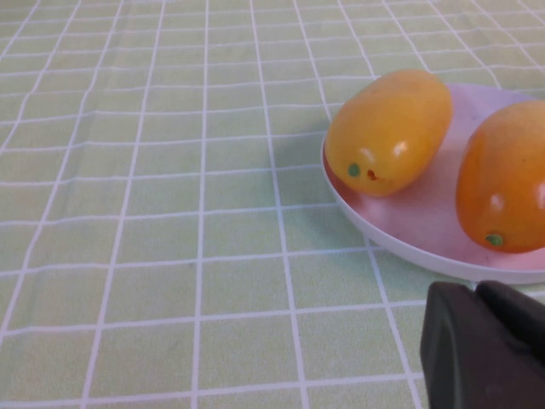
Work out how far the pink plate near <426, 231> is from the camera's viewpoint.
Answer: Approximately 29.3 centimeters
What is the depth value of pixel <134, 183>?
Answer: Approximately 33.7 centimeters
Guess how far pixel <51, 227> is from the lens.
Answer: Approximately 30.8 centimeters
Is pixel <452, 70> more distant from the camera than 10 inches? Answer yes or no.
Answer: Yes
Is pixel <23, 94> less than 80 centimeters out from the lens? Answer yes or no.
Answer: Yes
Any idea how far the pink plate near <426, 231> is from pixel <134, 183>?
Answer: Approximately 18.5 centimeters
